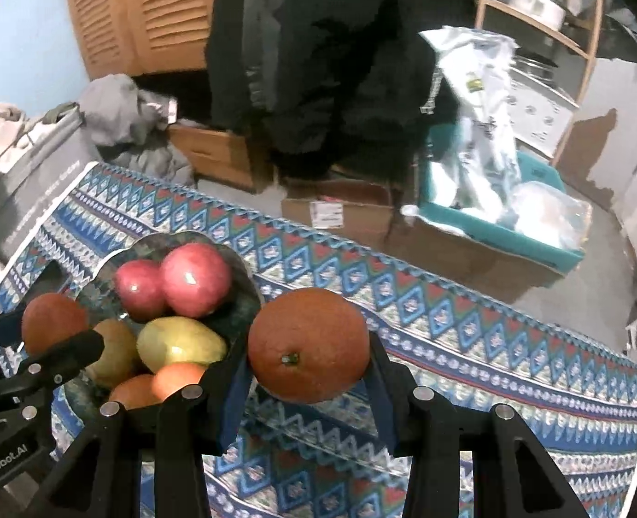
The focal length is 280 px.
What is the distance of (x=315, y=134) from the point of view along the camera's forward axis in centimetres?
50.8

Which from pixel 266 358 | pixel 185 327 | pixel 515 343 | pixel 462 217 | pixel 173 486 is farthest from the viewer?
pixel 462 217

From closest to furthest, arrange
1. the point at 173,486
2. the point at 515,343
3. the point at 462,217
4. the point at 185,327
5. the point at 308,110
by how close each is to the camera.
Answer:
1. the point at 173,486
2. the point at 185,327
3. the point at 515,343
4. the point at 462,217
5. the point at 308,110

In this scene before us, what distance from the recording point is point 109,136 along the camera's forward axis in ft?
1.91

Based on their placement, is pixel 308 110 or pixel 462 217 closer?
pixel 462 217

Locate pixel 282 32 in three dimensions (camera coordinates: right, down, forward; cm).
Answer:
(-5.5, -37.7, 35.8)

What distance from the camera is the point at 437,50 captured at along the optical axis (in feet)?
0.99

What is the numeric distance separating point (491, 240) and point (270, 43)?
50.8cm

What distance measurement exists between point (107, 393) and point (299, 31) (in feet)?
1.81

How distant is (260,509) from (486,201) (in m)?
0.54

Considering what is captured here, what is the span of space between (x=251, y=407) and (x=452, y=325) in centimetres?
21.5

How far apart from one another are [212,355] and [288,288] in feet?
0.36

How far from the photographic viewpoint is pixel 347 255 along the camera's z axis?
1.018 ft

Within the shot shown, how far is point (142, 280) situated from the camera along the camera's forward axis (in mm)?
244

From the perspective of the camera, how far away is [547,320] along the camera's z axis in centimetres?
68.1

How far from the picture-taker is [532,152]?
52.0 centimetres

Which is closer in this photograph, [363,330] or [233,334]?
[363,330]

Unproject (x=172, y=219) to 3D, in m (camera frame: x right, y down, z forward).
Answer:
(-0.200, -0.056, 0.354)

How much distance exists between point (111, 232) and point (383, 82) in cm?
54.4

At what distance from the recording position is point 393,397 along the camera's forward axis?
0.240ft

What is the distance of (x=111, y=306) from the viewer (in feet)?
0.94

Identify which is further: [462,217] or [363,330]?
[462,217]

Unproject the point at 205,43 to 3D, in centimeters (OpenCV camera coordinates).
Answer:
(-26.7, -52.8, 50.2)
